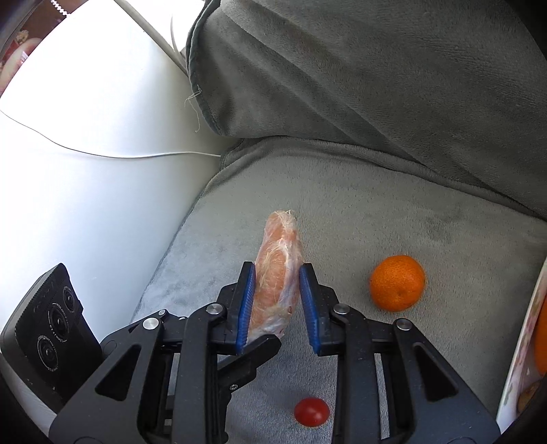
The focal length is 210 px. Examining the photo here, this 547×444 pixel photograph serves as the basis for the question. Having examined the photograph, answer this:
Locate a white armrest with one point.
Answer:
[85,171]

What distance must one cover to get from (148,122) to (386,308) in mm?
328

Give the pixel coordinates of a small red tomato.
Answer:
(311, 412)

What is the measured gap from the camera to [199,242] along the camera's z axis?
0.840ft

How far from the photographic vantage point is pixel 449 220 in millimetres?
122

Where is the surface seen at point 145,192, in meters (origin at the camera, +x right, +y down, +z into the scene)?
(-0.181, -0.033, 0.254)

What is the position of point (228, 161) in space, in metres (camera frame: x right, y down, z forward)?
(-0.067, -0.079, 0.295)

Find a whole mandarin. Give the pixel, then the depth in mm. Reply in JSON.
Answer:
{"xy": [398, 282], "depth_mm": 101}

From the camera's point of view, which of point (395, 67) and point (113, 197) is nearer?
point (395, 67)

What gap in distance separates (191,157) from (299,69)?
0.691 feet

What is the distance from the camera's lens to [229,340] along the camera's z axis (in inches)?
2.57

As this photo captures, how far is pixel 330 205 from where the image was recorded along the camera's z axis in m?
0.187

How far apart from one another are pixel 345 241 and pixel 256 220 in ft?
0.324

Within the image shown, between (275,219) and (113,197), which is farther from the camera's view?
(113,197)

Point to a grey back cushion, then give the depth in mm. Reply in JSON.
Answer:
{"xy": [376, 86], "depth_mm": 110}

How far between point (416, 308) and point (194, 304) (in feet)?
0.705

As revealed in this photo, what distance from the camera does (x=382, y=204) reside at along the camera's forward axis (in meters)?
0.161

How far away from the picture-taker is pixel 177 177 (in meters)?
0.284

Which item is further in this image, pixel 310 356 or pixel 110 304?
pixel 110 304

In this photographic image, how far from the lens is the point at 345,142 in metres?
0.199

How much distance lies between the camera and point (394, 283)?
0.103m

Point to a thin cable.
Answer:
(136, 157)
